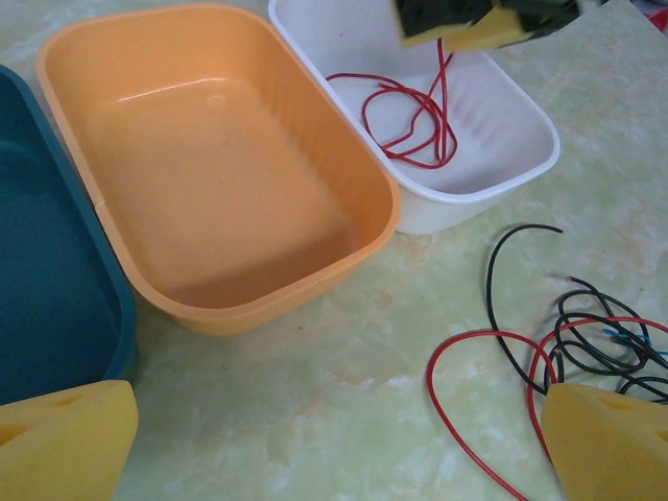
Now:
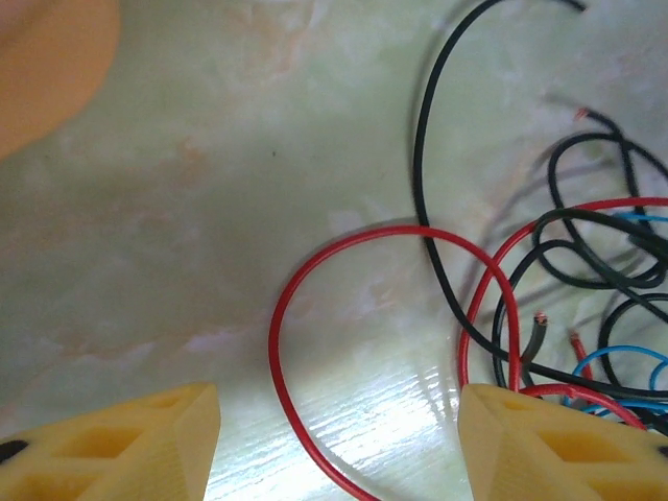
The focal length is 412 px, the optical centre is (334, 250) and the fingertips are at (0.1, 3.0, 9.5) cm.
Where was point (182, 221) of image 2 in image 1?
[383, 324]
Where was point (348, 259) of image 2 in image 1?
[460, 346]
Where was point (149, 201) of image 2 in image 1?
[370, 314]
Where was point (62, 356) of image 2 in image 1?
[335, 380]
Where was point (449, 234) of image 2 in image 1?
[512, 334]
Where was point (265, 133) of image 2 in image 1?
[417, 287]
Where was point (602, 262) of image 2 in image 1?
[604, 356]
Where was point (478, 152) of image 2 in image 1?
[519, 299]
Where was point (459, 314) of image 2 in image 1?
[524, 377]
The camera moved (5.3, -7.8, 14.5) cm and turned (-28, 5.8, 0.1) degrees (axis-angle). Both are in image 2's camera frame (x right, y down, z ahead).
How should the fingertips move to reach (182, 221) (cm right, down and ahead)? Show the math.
Match in image 1: (383, 324)
Lens distortion: small
With the camera's turn undone = (383, 324) rotated by (28, -5.8, -0.1) degrees = (341, 118)
Parallax in x = 341 − 182 = 159 px
Pixels from centre = 341 − 334 = 7 px
Depth = (focal length × move right − pixels from centre × move ahead) / parallax = (412 × 5.3 − 7 × 14.5) / 159 = (2183.6 − 101.5) / 159 = 2082.1 / 159 = 13.1 cm
Right of the camera = (x − centre x) × depth / focal length = (182 − 334) × 13.1 / 412 = -4.8 cm
Down from the camera = (y − centre y) × depth / focal length = (221 − 250) × 13.1 / 412 = -0.9 cm
Offset = (right, down, depth) − fingertips = (-4.8, -0.9, 13.1) − (0.1, 3.0, 9.5) = (-4.9, -3.9, 3.6) cm
Between the fingers? no
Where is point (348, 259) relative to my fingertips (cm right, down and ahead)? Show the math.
Match in image 1: (460, 346)
Lens distortion: small
With the camera's turn undone = (460, 346) rotated by (28, -5.8, -0.1) degrees = (416, 140)
Parallax in y = 140 − 259 = -119 px
Pixels from centre = 140 − 250 = -110 px
Depth = (focal length × move down − pixels from centre × move ahead) / parallax = (412 × (-7.8) − (-110) × 14.5) / (-119) = (-3213.6 − (-1595)) / (-119) = -1618.6 / (-119) = 13.6 cm
Right of the camera = (x − centre x) × depth / focal length = (348 − 334) × 13.6 / 412 = 0.5 cm
Down from the camera = (y − centre y) × depth / focal length = (259 − 250) × 13.6 / 412 = 0.3 cm
Offset = (right, down, depth) − fingertips = (0.5, 0.3, 13.6) − (0.1, 3.0, 9.5) = (0.4, -2.7, 4.1) cm
Between the fingers? no
